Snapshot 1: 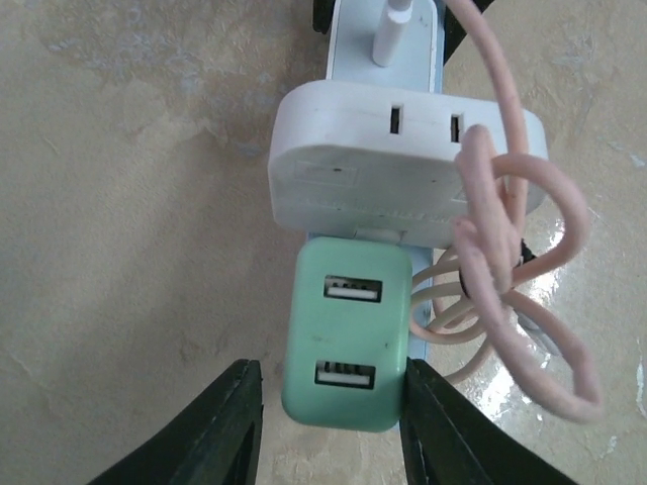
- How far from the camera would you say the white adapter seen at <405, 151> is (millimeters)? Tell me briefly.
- Somewhere near 78 millimeters.
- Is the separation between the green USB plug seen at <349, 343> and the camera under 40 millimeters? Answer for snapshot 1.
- no
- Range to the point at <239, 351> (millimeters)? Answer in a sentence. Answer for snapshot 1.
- I'd estimate 150 millimeters.
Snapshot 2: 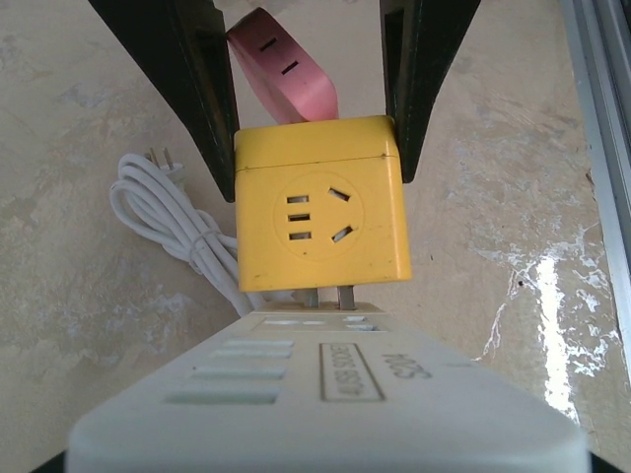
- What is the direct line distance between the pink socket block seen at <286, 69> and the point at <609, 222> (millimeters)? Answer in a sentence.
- I get 238 millimeters.
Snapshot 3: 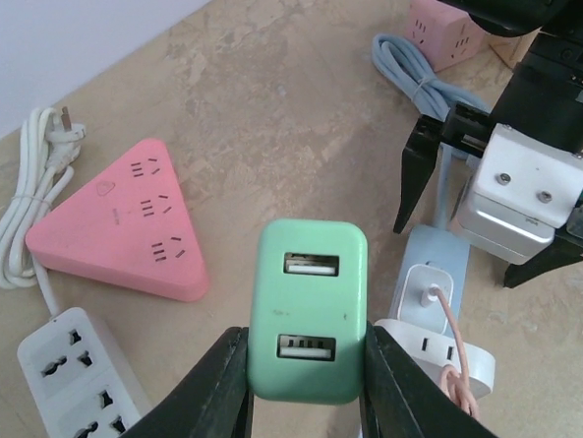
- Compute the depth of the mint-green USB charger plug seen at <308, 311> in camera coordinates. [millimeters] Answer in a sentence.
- It's about 83 millimeters away.
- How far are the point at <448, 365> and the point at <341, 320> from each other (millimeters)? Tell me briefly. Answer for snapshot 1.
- Approximately 88 millimeters.
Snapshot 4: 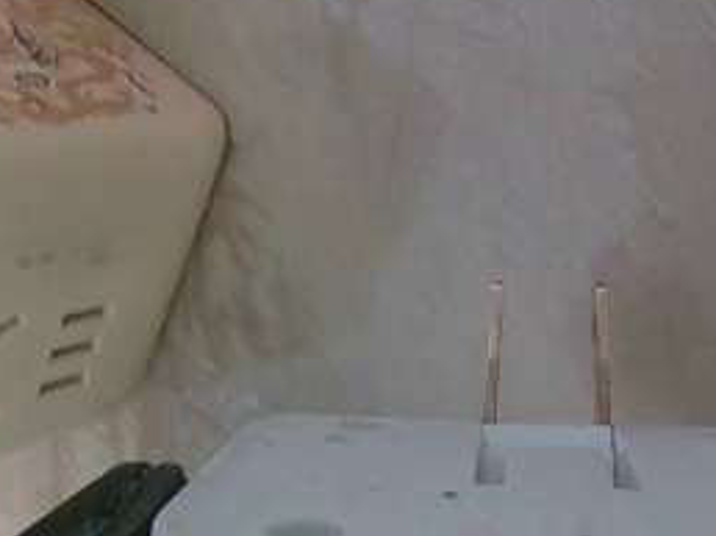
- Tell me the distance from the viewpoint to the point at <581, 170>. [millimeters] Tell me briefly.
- 134 millimeters from the camera.
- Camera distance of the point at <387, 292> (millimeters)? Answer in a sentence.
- It's about 158 millimeters away.
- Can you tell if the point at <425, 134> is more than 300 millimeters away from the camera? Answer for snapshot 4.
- no
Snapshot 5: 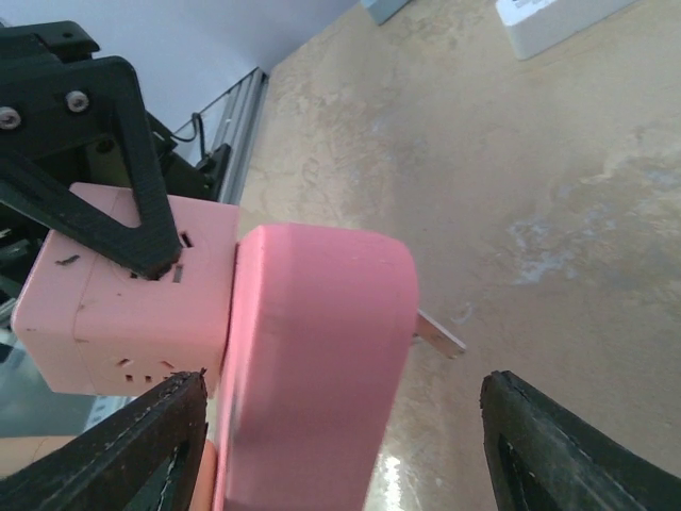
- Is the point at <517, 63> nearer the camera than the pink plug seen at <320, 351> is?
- no
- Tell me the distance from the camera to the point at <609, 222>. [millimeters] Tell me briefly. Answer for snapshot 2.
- Approximately 251 millimeters.
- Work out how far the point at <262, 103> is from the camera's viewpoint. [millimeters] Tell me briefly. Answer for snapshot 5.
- 664 millimeters, roughly.
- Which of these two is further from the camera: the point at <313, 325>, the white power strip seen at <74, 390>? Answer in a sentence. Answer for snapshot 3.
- It would be the white power strip seen at <74, 390>.
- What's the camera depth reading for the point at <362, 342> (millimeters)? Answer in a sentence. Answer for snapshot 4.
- Its depth is about 163 millimeters.
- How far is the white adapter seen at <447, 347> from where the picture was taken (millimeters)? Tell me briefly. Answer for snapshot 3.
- 203 millimeters from the camera.
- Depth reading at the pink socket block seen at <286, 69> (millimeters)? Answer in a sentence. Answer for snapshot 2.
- I'd say 137 millimeters.
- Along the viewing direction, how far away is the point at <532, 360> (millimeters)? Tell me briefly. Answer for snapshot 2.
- 213 millimeters.
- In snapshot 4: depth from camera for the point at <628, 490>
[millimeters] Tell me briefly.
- About 93 millimeters from the camera.
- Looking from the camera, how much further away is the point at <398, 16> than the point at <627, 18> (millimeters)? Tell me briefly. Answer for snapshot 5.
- 217 millimeters.
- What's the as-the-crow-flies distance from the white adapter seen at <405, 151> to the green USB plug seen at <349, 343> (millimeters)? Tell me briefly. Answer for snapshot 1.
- Somewhere around 42 millimeters.
